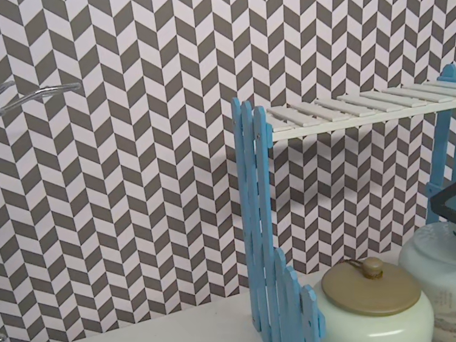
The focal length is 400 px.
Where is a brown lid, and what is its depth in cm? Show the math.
Pixel: (371, 288)
Edges: (362, 314), (380, 259)
Size in pixels = sqrt((380 - 362)**2 + (314 - 259)**2) = 58 px
Physical size ~ 6.0 cm
Depth = focal length * physical size / size in pixels = 400 * 6.0 / 58 = 41.4 cm
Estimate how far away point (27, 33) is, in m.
0.475
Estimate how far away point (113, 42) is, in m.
0.504
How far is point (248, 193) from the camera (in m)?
0.487
